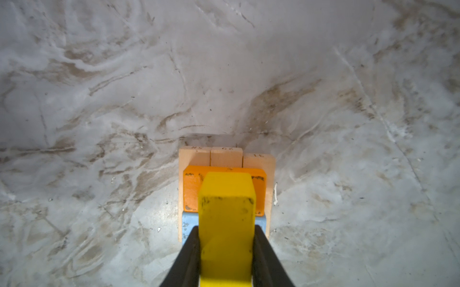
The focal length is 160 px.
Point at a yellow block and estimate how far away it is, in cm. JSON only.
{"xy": [227, 193], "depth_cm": 7.9}
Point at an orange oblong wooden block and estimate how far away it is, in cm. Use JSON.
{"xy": [195, 172], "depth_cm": 11.2}
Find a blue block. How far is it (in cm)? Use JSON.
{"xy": [189, 216], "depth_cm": 11.5}
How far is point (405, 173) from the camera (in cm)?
13.5
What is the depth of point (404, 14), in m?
0.12
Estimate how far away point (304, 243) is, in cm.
14.8
